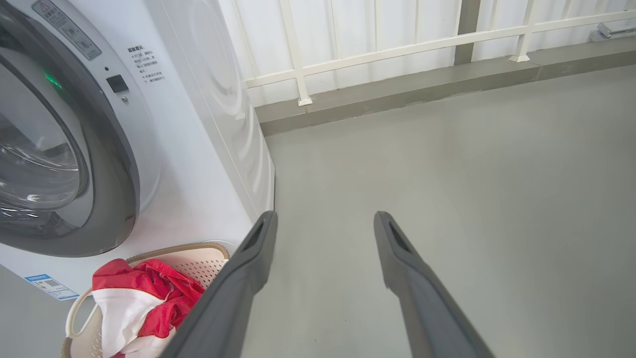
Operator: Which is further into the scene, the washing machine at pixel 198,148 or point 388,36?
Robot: Point 388,36
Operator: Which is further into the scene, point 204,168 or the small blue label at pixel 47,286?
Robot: The small blue label at pixel 47,286
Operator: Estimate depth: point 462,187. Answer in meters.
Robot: ~0.715 meters
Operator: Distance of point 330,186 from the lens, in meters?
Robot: ~0.827 meters
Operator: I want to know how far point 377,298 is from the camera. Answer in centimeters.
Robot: ~51.4 centimeters
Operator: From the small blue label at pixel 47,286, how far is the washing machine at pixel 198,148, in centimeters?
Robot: ~59.2 centimeters
